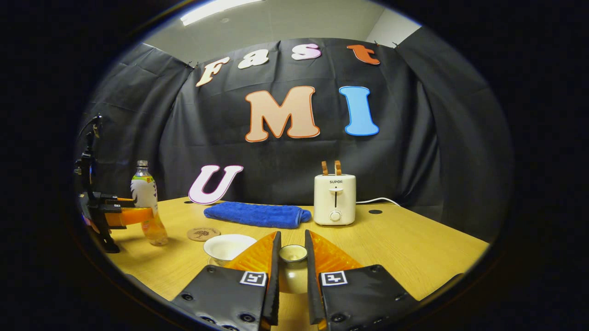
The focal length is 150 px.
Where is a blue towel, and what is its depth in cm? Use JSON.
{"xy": [258, 214], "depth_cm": 48.0}
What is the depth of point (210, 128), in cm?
86.5
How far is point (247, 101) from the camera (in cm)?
78.0
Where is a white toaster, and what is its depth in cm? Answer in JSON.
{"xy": [335, 199], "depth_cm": 42.0}
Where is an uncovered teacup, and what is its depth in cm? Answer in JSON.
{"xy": [228, 247], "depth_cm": 20.2}
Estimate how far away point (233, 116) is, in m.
0.81
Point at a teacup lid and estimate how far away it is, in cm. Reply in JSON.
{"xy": [292, 269], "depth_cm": 8.0}
